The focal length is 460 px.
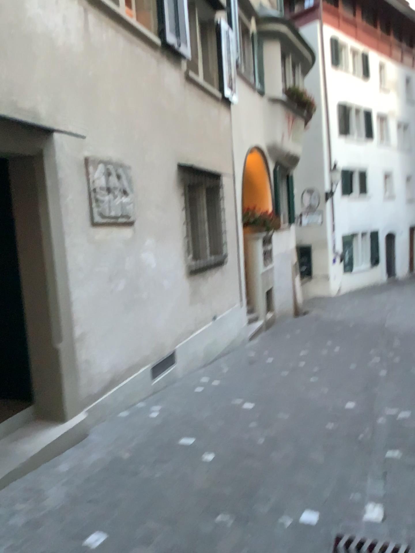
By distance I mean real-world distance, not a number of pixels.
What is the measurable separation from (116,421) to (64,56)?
10.7ft

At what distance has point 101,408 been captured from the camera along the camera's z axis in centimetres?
436

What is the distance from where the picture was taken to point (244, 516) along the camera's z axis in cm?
266

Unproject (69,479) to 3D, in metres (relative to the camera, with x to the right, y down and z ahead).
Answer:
(-0.93, 1.41, 3.08)

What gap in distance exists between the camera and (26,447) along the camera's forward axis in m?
3.35

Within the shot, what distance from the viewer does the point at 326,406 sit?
4.81m

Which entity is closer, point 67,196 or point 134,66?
point 67,196

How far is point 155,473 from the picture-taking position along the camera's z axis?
320cm

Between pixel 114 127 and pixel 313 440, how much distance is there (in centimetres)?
347

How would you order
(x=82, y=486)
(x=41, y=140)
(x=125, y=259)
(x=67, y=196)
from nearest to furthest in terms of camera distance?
(x=82, y=486)
(x=41, y=140)
(x=67, y=196)
(x=125, y=259)

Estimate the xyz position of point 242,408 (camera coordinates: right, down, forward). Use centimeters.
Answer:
(37, 143, 475)

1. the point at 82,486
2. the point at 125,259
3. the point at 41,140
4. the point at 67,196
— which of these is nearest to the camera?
the point at 82,486

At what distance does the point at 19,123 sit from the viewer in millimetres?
3279

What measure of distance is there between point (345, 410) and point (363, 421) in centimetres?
31

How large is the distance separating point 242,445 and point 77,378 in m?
1.51

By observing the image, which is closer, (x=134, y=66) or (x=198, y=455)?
(x=198, y=455)

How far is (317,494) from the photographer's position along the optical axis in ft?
9.68

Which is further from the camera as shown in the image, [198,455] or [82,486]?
[198,455]

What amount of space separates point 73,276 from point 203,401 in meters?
2.04

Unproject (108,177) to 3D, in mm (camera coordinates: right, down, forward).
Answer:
(-957, -907, 4445)

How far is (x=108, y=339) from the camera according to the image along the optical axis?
4434mm

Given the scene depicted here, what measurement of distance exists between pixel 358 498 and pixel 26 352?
2746 millimetres

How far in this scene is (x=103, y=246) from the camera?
14.3 feet
